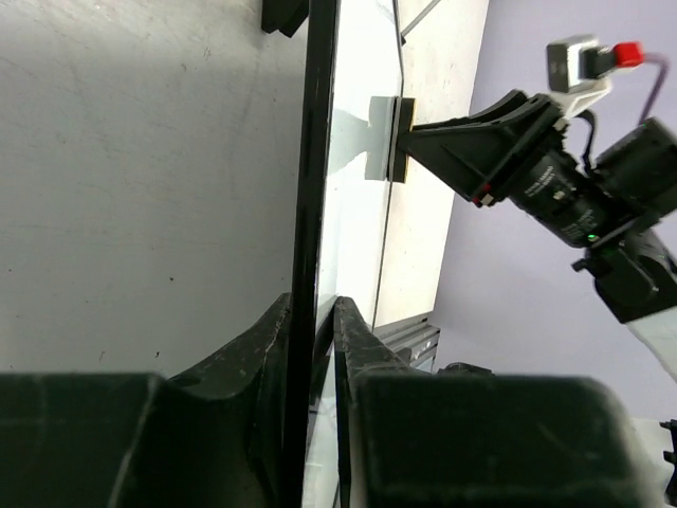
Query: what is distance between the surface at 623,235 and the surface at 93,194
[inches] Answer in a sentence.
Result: The surface at 93,194 lies at a distance from the surface at 623,235 of about 16.1 inches.
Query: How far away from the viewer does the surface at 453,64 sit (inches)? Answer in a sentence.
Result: The range from the camera to the surface at 453,64 is 25.1 inches.
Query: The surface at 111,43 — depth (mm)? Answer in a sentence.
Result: Measured from the camera, the surface at 111,43 is 188 millimetres away.
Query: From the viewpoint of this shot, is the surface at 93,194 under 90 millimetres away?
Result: no
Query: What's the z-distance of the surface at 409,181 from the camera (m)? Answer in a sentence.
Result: In camera coordinates, the surface at 409,181 has a depth of 0.567 metres.
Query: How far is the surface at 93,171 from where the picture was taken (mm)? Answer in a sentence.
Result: The depth of the surface at 93,171 is 193 millimetres.
